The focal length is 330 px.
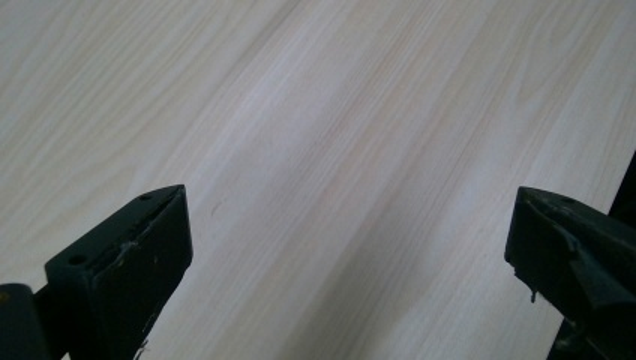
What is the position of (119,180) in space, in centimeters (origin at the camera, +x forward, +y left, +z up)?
(19.7, 12.1, 0.0)

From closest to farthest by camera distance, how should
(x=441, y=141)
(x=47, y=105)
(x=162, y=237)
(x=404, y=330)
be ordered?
(x=162, y=237)
(x=404, y=330)
(x=441, y=141)
(x=47, y=105)

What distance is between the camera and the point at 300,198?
18.6 centimetres

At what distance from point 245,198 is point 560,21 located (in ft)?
0.752

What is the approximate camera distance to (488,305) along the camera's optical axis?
16.5cm

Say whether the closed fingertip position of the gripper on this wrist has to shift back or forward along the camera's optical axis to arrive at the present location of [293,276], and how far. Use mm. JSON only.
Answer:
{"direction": "forward", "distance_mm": 60}

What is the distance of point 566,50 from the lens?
7.97 inches

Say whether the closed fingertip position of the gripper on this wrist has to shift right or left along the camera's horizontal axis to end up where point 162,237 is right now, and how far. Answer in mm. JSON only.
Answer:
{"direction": "left", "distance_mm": 45}

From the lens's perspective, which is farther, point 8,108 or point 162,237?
point 8,108

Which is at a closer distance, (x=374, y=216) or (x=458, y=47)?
(x=374, y=216)

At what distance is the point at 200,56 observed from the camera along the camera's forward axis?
0.714 ft

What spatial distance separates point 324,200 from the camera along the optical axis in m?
0.185

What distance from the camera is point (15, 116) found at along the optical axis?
0.212 m

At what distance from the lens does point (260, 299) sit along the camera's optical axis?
17.1cm

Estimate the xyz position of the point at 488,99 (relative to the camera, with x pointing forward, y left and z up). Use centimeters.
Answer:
(19.8, -10.4, 4.9)

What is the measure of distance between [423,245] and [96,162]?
20.2cm

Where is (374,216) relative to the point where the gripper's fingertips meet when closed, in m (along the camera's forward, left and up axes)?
(0.068, -0.022, -0.013)

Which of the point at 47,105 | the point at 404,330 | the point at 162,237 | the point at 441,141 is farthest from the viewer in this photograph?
the point at 47,105

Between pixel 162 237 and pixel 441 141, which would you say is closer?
pixel 162 237

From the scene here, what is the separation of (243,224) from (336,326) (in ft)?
0.242

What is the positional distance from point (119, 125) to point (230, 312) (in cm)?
13.8

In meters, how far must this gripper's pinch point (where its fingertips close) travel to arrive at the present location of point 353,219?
0.070

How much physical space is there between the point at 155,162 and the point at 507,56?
0.229m

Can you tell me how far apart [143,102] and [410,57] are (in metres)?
0.175

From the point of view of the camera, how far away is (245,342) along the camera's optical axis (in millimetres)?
165

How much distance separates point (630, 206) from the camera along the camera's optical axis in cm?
17.6

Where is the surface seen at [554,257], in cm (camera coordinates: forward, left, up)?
(7.2, -5.2, -1.7)
